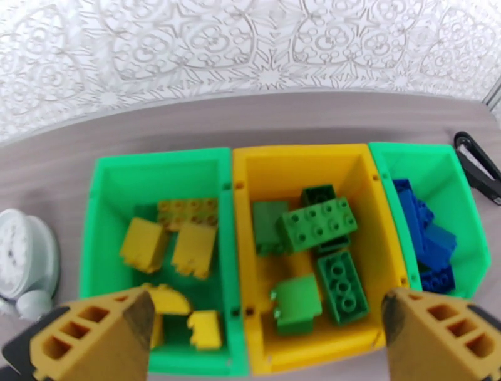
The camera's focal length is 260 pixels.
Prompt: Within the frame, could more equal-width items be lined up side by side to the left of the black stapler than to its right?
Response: Yes.

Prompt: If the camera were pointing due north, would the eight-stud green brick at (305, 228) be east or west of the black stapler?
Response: West.

